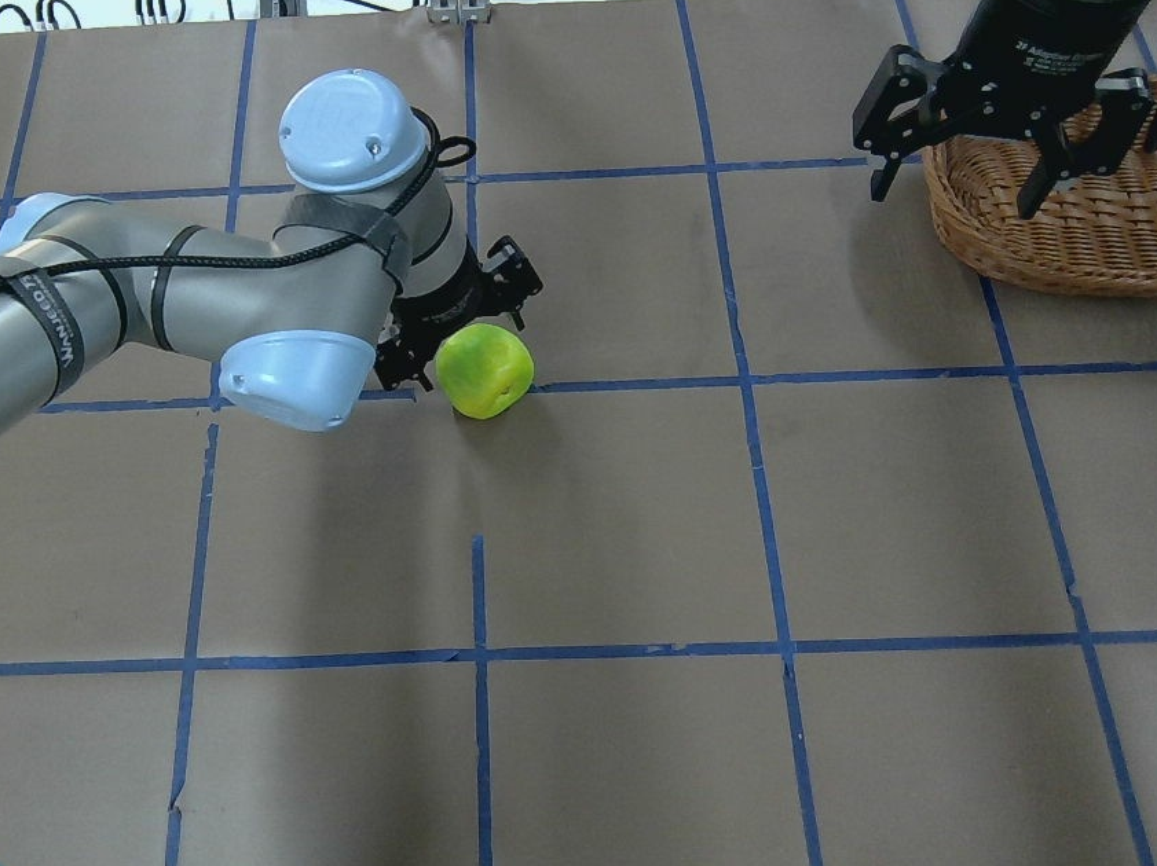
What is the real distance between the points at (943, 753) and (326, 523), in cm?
52.4
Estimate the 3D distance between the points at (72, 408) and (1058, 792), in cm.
87.9
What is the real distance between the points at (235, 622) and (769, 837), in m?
0.450
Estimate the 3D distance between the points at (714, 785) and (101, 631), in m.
0.512
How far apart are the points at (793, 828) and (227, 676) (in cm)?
45.5
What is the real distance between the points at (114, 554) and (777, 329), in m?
0.633
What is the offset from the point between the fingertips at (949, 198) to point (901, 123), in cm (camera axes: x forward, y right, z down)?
-3.2, -4.6, -4.0
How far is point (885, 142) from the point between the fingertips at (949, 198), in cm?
7.3
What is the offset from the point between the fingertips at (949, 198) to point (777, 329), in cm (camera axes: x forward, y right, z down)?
27.0, -2.1, 6.4
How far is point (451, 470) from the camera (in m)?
0.856
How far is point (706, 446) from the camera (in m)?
0.850
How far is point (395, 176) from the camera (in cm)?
53.7
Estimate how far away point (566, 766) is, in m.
0.745
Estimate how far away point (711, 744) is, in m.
0.749
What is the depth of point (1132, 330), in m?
0.870
